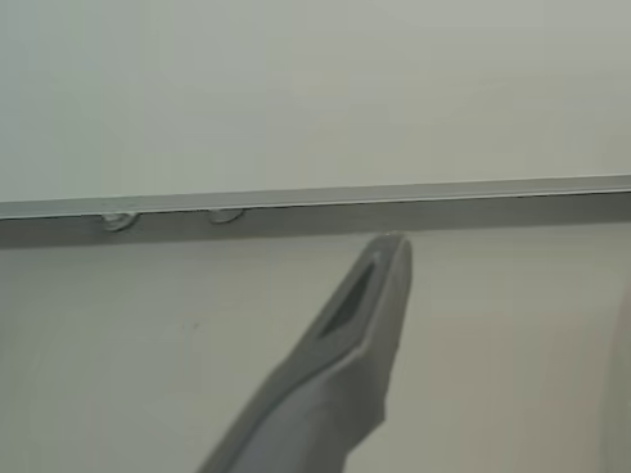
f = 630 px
(1) Give me the range from the camera to the point at (63, 183).
Solution: 662 millimetres
(2) How far is the point at (48, 289) away from the point at (566, 408)?
Solution: 512 millimetres
(3) Checking: how far is the point at (522, 116) from my camera right now?
Solution: 503 millimetres
